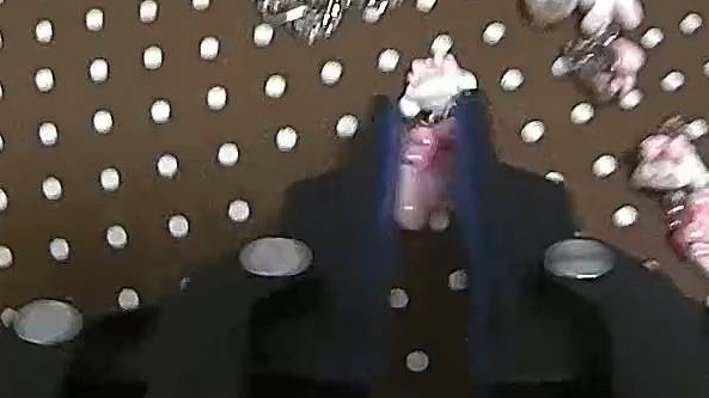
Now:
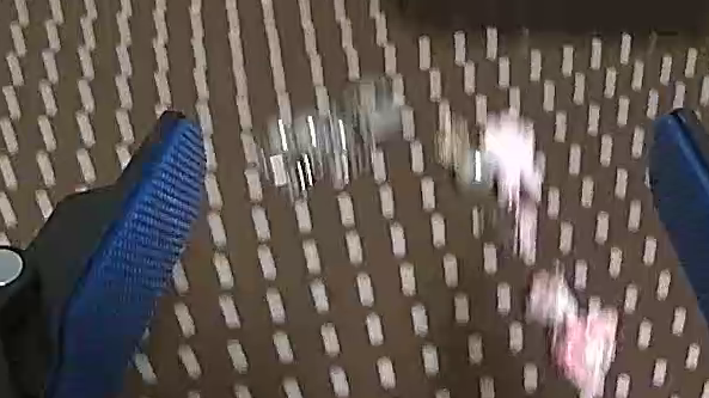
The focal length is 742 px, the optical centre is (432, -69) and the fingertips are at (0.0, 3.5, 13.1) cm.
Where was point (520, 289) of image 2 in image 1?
[627, 146]
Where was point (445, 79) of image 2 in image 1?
out of view
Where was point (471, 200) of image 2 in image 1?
[549, 32]
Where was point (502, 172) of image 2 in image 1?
[589, 2]
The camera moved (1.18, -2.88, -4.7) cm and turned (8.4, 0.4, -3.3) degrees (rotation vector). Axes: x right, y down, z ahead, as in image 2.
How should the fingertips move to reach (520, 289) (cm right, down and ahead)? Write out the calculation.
Match in image 1: (627, 146)
Lens distortion: noticeable, but triangulation still works here
Without the rotation = (627, 146) rotated by (-8.4, -0.4, 3.3) degrees = (616, 281)
Disparity in x = 616 - 520 = 96 px
Pixels from centre = 616 - 432 = 184 px
Depth = (focal length × move right - pixels from centre × move ahead) / disparity = (742 × 1.18 - 184 × (-4.7)) / 96 = (875.56 - (-864.8)) / 96 = 1740.36 / 96 = 18.1 cm
Right of the camera ≈ 2.4 cm
Down from the camera ≈ 9.6 cm
Offset = (right, down, depth) - fingertips = (2.4, 9.6, 18.1) - (0.0, 3.5, 13.1) = (2.4, 6.1, 5.0) cm
Is that point where the fingertips would close? no
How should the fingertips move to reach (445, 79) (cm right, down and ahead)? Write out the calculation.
Match in image 1: out of view, so can't triangulate
Depth by eye ≈ 23.4 cm
Right of the camera = (x - centre x) × depth / focal length = (445 - 432) × 23.4 / 742 = 0.4 cm
Down from the camera = (y - centre y) × depth / focal length = (79 - (-69)) × 23.4 / 742 = 4.7 cm
Offset = (right, down, depth) - fingertips = (0.4, 4.7, 23.4) - (0.0, 3.5, 13.1) = (0.4, 1.2, 10.3) cm
Is that point where the fingertips would close? no
